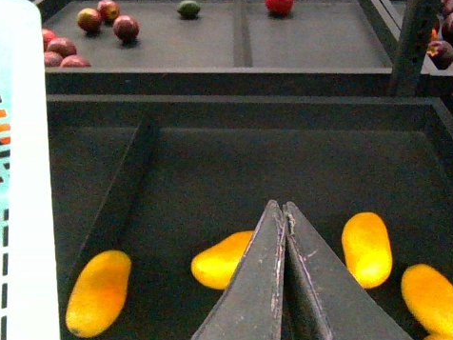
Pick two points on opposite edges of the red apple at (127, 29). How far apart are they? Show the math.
Physical size ≈ 8.7 cm
Endpoints: (117, 19), (135, 37)
Apparent size = √((135 − 117)² + (37 − 19)²) = 25 px
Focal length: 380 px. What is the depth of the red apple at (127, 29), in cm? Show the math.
Distance = focal length × physical size / apparent size = 380 × 8.7 / 25 = 132.2 cm
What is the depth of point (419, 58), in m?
0.76
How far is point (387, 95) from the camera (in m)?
0.86
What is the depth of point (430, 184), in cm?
68.4
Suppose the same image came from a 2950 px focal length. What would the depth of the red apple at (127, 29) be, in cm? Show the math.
Distance = focal length × physical size / apparent size = 2950 × 8.7 / 25 = 1026.6 cm
